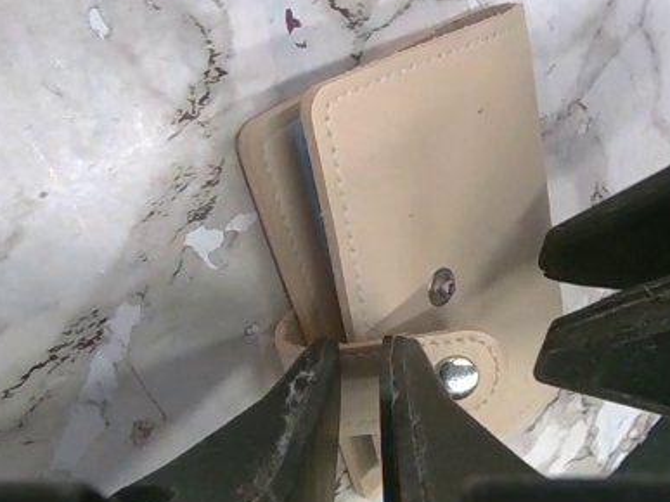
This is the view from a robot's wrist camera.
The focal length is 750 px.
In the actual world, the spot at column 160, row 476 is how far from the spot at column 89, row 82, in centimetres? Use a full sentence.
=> The segment joining the spot at column 160, row 476 and the spot at column 89, row 82 has a length of 7.1 cm.
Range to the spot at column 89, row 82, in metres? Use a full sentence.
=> The spot at column 89, row 82 is at a depth of 0.126 m.
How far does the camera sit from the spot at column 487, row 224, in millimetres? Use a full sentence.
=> Measured from the camera, the spot at column 487, row 224 is 172 mm away.
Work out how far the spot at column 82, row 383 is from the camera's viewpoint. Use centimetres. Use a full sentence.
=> From the lens, the spot at column 82, row 383 is about 13.7 cm away.
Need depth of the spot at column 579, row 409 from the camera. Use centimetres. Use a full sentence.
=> Looking through the camera, the spot at column 579, row 409 is about 26.6 cm away.
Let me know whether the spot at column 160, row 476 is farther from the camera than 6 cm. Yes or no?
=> Yes
